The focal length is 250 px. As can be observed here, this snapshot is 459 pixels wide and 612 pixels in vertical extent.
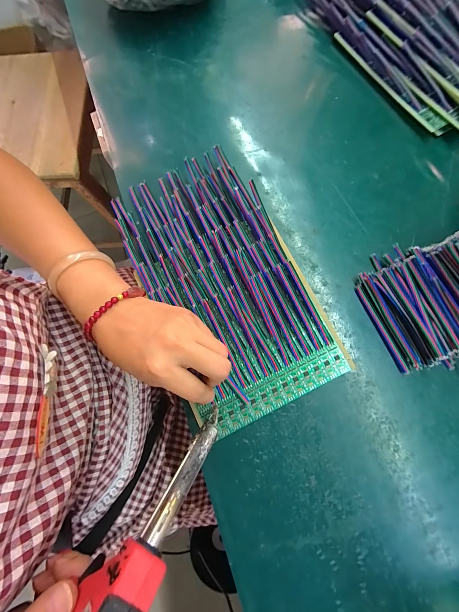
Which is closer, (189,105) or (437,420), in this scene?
(437,420)

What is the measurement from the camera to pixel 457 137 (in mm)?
312

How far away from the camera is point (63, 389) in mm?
245

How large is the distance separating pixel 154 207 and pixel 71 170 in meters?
0.437

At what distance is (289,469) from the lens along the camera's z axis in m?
0.240

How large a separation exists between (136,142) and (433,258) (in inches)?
14.16

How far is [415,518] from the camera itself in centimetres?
22.8

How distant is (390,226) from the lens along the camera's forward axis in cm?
29.0

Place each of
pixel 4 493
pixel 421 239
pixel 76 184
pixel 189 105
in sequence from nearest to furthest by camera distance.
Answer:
pixel 4 493 < pixel 421 239 < pixel 189 105 < pixel 76 184

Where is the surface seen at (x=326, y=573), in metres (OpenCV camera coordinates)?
(0.084, 0.232, 0.221)

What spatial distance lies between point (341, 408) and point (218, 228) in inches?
8.80

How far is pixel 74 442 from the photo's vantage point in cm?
22.2

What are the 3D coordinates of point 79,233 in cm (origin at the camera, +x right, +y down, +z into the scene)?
(-14.9, -7.2, 25.2)

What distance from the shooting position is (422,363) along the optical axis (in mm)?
249

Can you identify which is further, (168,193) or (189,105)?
(189,105)

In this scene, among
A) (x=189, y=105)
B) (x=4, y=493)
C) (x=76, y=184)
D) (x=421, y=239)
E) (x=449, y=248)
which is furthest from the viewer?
(x=76, y=184)

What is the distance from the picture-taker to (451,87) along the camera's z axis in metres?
0.300

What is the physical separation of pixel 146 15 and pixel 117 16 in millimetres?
61

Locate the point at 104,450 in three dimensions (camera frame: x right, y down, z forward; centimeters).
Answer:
(-13.8, 16.0, 28.2)

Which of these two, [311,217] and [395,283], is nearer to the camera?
[395,283]

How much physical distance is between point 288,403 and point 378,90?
0.410 m

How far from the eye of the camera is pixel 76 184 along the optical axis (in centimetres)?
61.8

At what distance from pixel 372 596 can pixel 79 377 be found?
1.075 feet
